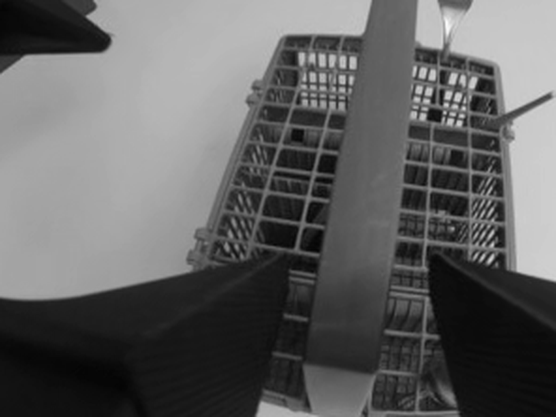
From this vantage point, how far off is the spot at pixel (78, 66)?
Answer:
47.1 cm
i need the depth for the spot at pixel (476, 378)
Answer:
8.4 cm
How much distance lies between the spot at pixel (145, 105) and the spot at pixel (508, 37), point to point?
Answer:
42.1 cm
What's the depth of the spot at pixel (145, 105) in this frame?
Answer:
42.1 cm
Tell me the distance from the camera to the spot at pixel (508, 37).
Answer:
42.2 cm
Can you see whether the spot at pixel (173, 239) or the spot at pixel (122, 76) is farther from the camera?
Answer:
the spot at pixel (122, 76)
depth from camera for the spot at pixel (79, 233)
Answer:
35.6 cm
